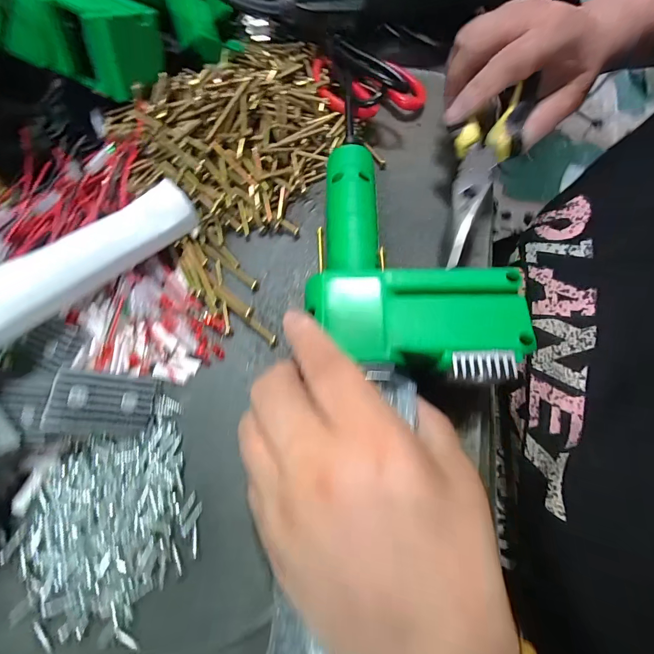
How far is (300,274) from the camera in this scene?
0.24m

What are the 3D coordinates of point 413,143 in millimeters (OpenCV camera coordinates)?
(79, -168, 297)

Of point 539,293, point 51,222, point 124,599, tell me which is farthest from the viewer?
point 51,222

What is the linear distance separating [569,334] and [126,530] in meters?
0.25

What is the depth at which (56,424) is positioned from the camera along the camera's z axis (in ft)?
0.55

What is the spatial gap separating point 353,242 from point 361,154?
2.85 inches

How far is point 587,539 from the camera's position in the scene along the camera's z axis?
20.3 centimetres

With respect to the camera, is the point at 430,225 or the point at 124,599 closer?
the point at 124,599

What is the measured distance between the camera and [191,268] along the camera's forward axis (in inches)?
9.31

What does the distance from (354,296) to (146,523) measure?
0.509 feet

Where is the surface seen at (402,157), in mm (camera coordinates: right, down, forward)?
(67, -149, 286)

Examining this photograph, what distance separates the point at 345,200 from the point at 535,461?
18.2cm

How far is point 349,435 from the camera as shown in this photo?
0.404 ft

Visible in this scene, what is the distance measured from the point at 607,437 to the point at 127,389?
31.2cm

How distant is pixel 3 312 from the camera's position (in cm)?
16.8

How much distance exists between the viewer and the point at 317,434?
0.13 m

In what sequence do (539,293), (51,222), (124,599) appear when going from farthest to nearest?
(51,222), (539,293), (124,599)

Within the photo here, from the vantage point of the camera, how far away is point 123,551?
0.17m

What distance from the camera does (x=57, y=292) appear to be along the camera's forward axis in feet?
0.60

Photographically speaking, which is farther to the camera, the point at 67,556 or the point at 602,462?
the point at 602,462

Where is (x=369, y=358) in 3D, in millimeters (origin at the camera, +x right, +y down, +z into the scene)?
(21, 14, 163)

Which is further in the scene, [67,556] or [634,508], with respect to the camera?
[634,508]

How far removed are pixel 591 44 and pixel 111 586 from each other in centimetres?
41.9
